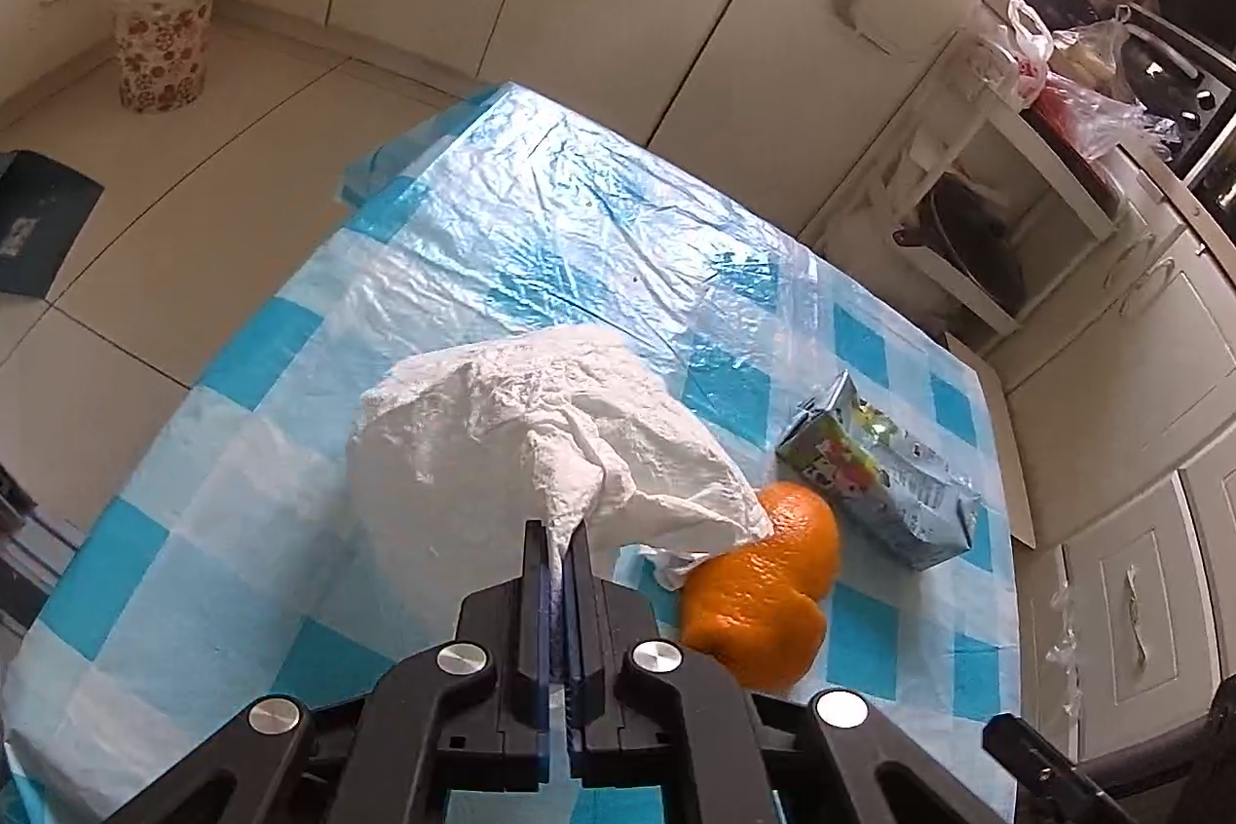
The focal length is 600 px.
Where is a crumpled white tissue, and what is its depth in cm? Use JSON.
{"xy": [528, 426], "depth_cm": 13.8}
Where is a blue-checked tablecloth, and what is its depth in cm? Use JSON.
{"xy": [236, 435], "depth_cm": 20.5}
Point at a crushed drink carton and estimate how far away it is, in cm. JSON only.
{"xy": [877, 474], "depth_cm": 27.2}
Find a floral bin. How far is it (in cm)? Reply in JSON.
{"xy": [163, 36], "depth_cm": 74.0}
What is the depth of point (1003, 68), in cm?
61.8
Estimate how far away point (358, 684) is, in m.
0.174
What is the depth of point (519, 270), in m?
0.310
